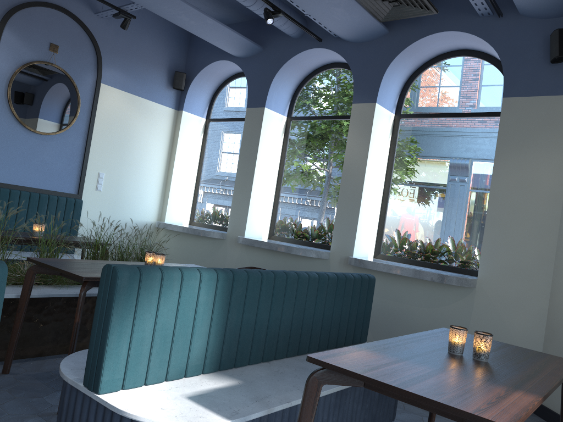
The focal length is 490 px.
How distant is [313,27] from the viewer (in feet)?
19.5

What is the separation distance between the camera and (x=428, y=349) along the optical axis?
2209mm

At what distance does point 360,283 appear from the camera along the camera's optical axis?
3426 millimetres

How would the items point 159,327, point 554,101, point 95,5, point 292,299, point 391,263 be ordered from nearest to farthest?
point 159,327 < point 292,299 < point 554,101 < point 391,263 < point 95,5

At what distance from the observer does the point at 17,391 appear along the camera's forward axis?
288cm

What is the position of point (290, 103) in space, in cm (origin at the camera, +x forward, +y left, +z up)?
(662, -12, 147)

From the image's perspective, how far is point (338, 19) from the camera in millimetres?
4980

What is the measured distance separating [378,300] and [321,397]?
272 cm

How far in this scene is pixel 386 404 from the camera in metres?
2.99

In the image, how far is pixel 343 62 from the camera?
20.2ft

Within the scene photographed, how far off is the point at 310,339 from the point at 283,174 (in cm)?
381

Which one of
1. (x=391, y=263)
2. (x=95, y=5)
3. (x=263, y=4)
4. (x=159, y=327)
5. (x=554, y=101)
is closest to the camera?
(x=159, y=327)

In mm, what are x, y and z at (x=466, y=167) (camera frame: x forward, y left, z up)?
(5100, -1935, 451)

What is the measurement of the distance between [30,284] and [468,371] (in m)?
2.66

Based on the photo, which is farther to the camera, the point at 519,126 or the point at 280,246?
the point at 280,246

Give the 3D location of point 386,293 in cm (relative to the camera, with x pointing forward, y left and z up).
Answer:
(494, -107, -84)

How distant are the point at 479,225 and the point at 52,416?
4.10 metres

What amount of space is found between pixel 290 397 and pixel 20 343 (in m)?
2.22

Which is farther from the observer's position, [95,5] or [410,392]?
[95,5]

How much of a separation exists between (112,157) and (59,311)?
3.37 meters

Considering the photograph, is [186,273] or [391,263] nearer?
[186,273]

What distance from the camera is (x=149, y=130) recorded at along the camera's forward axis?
22.9 ft

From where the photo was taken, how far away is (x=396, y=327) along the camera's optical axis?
4.84 m
